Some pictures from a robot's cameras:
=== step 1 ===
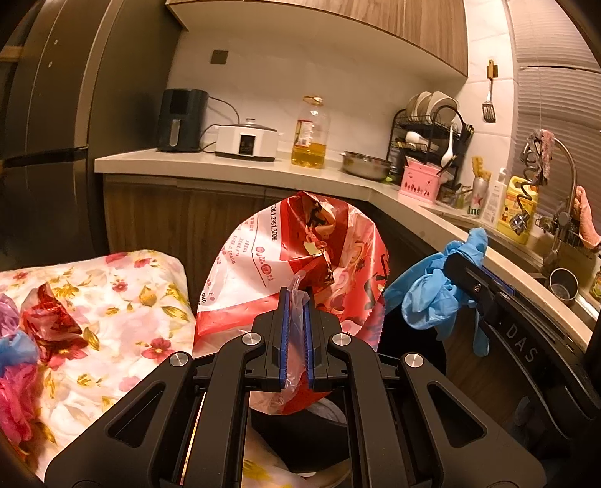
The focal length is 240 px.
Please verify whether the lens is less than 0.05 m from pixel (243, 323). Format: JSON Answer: {"answer": false}
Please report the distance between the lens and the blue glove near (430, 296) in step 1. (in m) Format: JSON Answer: {"answer_m": 0.128}
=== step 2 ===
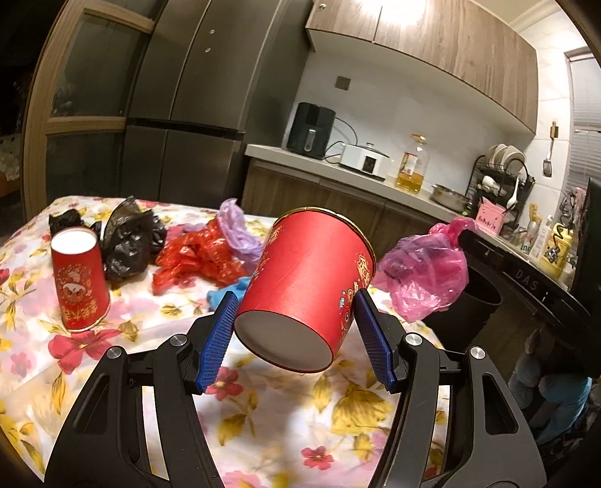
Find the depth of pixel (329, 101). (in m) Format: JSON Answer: {"answer_m": 1.305}
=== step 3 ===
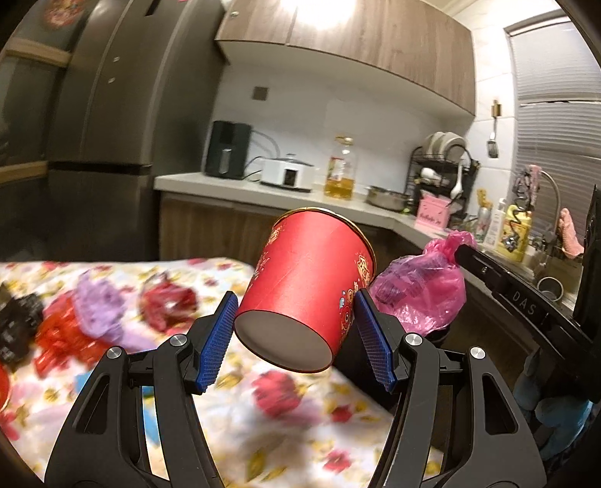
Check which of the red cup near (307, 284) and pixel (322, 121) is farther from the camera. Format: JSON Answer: {"answer": "pixel (322, 121)"}
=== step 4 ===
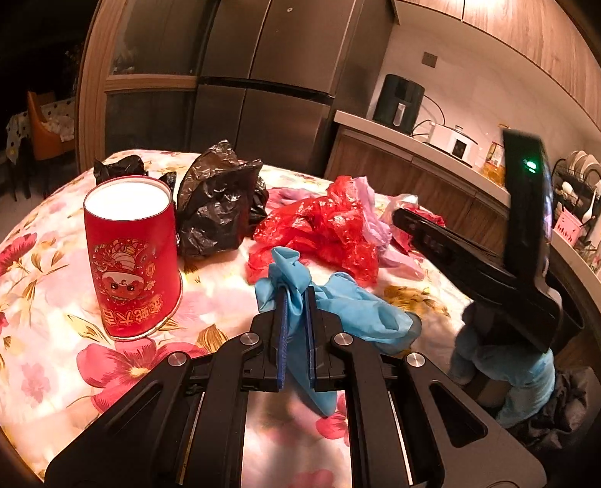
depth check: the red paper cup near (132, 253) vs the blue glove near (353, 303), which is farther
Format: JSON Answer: {"answer": "blue glove"}
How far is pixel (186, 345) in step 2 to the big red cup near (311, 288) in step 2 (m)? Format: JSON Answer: {"answer_m": 0.058}
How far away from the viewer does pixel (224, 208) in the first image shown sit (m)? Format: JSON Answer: {"answer_m": 0.721}
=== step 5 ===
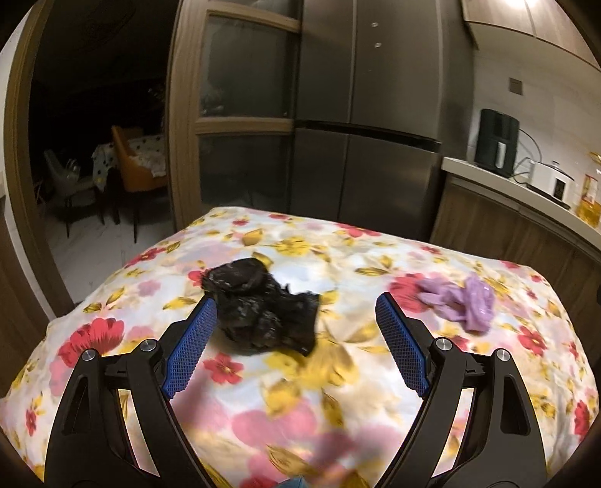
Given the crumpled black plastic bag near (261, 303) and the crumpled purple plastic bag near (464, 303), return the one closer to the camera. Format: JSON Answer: {"answer": "crumpled black plastic bag"}
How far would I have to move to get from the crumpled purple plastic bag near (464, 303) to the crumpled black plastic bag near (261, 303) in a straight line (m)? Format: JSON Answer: {"answer_m": 0.228}
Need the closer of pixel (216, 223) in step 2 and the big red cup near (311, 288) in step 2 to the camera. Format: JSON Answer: {"answer": "big red cup near (311, 288) in step 2"}
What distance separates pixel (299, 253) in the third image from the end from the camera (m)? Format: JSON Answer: {"answer_m": 0.117}
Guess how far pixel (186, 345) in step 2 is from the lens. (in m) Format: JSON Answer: {"answer_m": 0.070}
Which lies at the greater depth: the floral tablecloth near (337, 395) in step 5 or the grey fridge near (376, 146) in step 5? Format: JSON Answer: {"answer": "grey fridge"}
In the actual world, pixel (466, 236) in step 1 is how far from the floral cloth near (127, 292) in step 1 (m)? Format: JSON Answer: {"answer_m": 0.638}
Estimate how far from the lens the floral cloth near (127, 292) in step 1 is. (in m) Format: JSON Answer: {"answer_m": 0.306}
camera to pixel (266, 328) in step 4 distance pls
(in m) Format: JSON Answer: {"answer_m": 0.086}
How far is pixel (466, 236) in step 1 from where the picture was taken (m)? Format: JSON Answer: {"answer_m": 0.386}
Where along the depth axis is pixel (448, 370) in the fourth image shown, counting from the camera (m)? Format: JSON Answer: {"answer_m": 0.159}
